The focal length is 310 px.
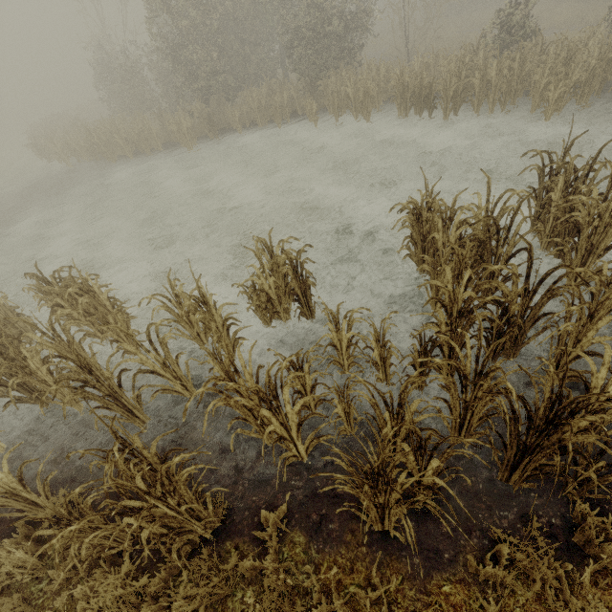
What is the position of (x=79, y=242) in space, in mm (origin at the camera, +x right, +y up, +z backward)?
(-8413, 2365, -11383)

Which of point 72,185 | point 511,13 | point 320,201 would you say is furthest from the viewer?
point 72,185

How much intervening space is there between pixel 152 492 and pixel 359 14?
22.2 meters

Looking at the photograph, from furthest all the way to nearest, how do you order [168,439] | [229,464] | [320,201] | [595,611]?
1. [320,201]
2. [168,439]
3. [229,464]
4. [595,611]

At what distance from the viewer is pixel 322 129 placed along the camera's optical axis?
1479 centimetres

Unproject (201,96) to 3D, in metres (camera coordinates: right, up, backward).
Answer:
(-6.07, 12.16, -17.73)

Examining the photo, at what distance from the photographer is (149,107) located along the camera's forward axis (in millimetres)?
23734

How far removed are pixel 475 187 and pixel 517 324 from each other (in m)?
5.73

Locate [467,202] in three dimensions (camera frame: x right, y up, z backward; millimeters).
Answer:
(4085, 2630, -7758)

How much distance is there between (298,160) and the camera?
12.6 meters

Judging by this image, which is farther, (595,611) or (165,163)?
(165,163)

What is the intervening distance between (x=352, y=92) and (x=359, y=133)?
2.13 metres

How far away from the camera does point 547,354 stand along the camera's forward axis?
4445 millimetres

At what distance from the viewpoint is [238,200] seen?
36.3 feet

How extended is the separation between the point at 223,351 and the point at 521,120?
1247cm

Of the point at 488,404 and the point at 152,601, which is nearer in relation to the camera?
the point at 488,404

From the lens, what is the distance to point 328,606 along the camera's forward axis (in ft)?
9.29

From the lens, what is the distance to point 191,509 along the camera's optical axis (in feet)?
10.7

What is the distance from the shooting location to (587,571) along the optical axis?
2.60 m

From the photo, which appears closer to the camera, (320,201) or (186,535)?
(186,535)

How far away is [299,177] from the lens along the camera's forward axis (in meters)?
11.3
